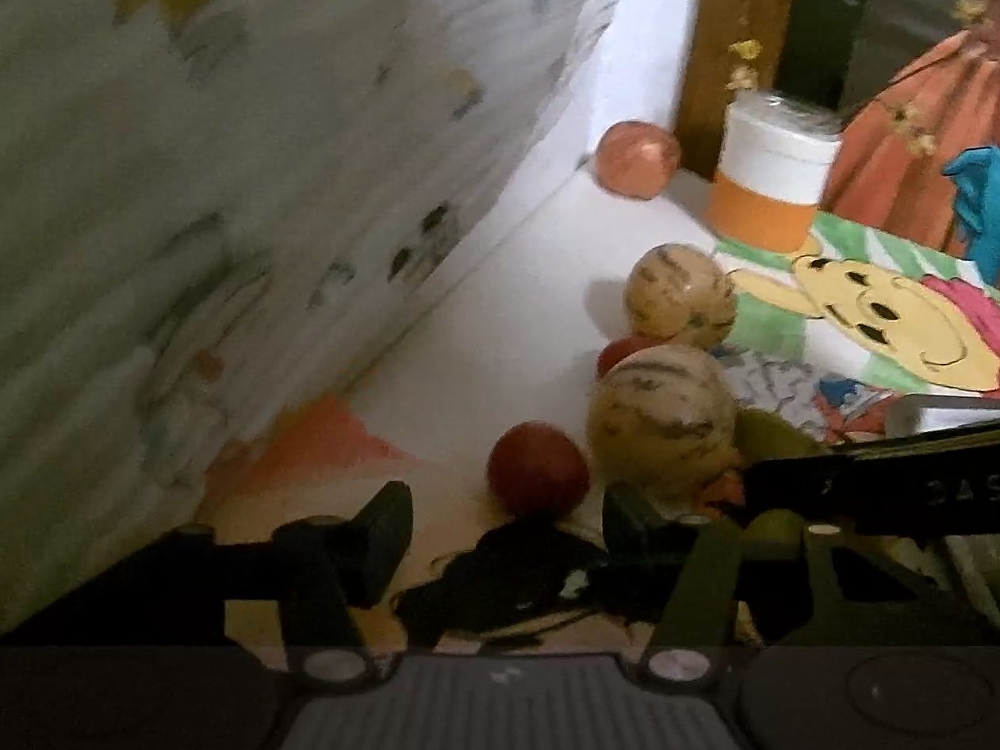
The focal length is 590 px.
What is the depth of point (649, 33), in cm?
43.1
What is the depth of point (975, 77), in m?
0.473
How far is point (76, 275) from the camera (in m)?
0.069
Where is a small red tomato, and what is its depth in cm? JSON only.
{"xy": [538, 473], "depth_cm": 17.3}
